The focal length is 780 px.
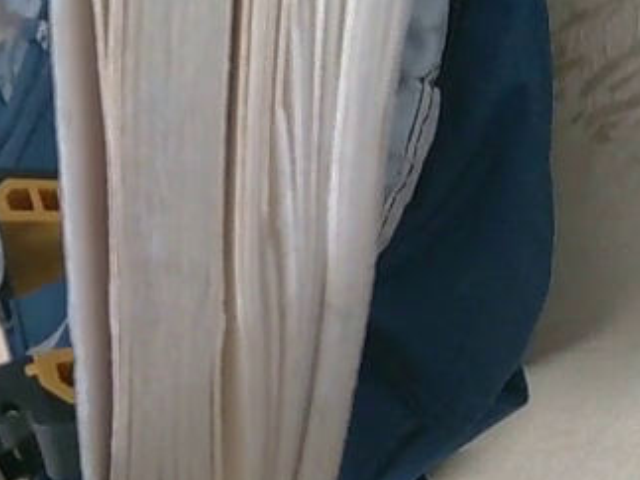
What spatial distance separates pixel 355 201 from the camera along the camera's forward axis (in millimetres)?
52

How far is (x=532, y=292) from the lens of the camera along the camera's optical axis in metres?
0.22

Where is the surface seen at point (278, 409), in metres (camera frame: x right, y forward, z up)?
(-0.003, 0.053, -0.011)

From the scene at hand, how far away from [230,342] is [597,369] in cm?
20.8

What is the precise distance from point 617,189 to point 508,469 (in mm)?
92

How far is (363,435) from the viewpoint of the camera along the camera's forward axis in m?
0.25

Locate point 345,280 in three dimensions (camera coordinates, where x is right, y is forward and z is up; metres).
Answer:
(0.002, 0.053, -0.003)

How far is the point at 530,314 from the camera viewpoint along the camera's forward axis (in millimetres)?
222

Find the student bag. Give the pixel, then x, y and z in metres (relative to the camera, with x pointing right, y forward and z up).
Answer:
(488, 189), at (0.045, 0.222, 0.014)

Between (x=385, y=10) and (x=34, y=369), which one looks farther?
(x=34, y=369)

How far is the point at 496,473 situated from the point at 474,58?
0.429ft

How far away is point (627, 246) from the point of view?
0.775ft

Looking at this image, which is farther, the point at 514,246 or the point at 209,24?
the point at 514,246

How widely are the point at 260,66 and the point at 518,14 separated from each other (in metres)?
0.18

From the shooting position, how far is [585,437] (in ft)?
0.79

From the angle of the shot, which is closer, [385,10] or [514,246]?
[385,10]

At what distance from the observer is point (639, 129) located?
236 millimetres

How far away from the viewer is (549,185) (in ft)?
0.71
